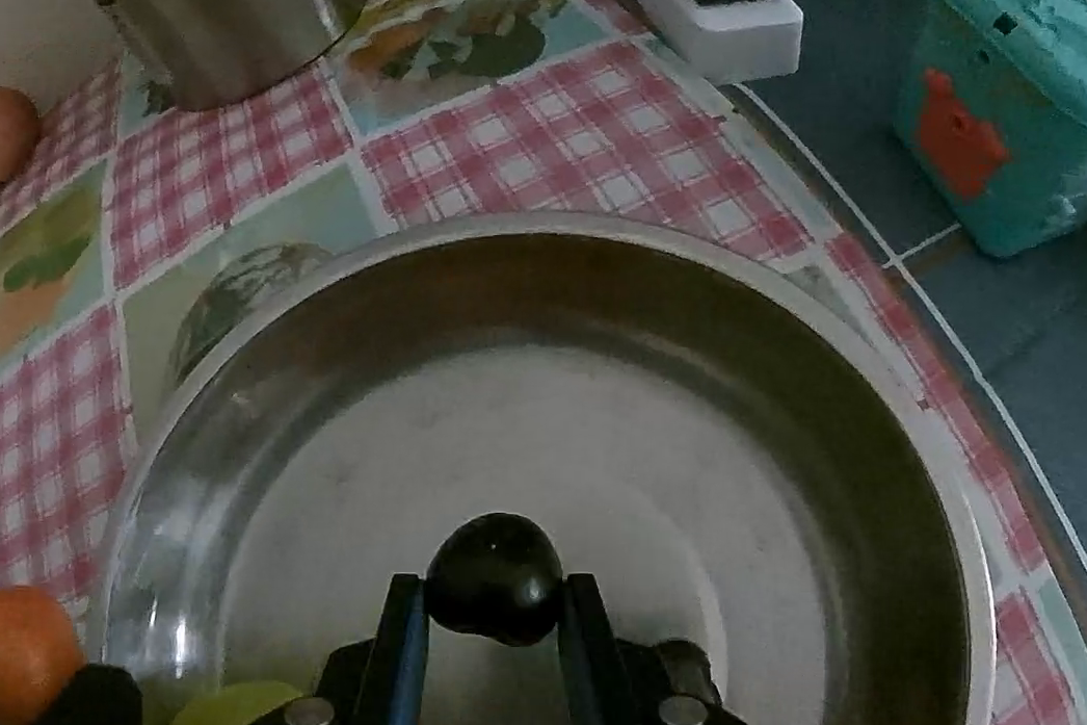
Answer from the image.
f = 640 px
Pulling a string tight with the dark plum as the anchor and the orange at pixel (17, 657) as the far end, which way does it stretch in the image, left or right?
left
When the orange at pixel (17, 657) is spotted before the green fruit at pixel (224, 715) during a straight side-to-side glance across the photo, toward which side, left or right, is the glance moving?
right
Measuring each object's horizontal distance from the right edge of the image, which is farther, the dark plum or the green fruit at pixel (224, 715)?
the green fruit
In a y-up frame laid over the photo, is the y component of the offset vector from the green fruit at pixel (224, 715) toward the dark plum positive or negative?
positive
